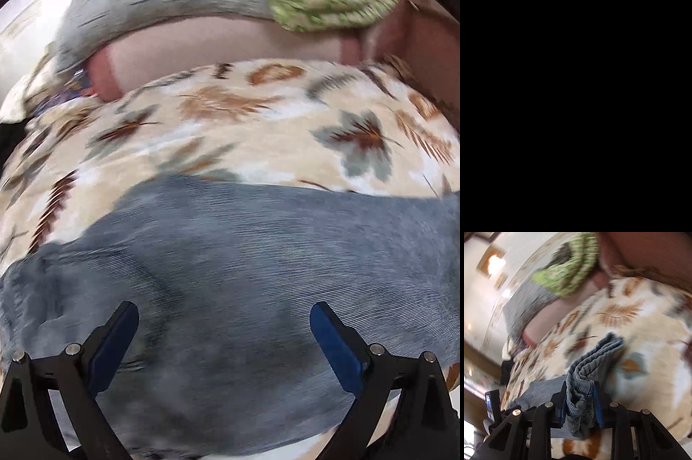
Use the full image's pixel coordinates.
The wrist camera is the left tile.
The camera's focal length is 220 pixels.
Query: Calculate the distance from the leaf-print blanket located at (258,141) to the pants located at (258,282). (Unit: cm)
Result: Around 18.2 cm
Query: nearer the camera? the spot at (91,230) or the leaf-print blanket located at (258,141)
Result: The spot at (91,230)
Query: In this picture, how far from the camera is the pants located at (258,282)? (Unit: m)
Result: Around 0.149 m
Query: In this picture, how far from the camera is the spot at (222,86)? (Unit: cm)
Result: Around 35.7 cm
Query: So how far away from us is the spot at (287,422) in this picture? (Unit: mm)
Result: Around 100 mm
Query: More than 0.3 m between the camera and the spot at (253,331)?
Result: Nope
